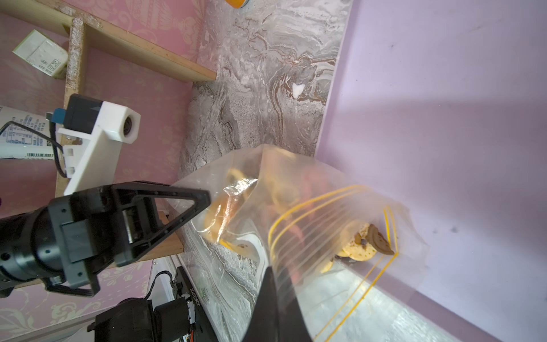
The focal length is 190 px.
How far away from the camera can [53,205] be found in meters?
0.140

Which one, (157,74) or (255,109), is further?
(157,74)

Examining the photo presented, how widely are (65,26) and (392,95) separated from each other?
0.477 meters

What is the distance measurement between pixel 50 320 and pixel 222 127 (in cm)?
67.6

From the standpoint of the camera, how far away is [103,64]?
437mm

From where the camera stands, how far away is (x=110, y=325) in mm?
301

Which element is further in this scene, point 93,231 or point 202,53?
point 202,53

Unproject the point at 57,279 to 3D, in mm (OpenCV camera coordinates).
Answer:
(-183, 88, 162)

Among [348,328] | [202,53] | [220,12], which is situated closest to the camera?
[348,328]

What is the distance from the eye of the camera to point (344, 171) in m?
0.190

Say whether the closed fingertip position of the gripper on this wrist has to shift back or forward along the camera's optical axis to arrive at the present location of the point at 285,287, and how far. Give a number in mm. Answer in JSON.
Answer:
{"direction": "back", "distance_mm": 17}

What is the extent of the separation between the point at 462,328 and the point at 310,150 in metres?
0.173

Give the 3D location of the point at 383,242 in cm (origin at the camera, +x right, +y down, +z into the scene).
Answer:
(8.9, 5.7, 15.6)

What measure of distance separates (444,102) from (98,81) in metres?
0.623

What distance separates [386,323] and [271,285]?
144 millimetres

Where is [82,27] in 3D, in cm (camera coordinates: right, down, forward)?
(-27.3, -18.6, 27.2)

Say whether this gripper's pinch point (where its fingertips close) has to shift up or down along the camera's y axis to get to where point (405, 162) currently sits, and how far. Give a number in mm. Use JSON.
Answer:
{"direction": "up", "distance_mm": 54}

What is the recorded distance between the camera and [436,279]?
0.136 m

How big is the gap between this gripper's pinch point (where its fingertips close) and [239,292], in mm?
248

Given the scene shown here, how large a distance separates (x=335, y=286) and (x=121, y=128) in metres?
0.253

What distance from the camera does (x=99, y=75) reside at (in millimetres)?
437

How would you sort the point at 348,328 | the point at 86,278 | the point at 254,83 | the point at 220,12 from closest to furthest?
the point at 86,278
the point at 348,328
the point at 254,83
the point at 220,12

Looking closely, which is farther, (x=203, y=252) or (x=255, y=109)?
(x=203, y=252)

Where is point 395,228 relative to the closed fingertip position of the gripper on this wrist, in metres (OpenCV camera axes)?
(0.096, -0.005, 0.057)

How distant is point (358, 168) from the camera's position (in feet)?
0.594

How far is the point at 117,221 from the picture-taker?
0.545ft

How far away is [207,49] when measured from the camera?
46.2 centimetres
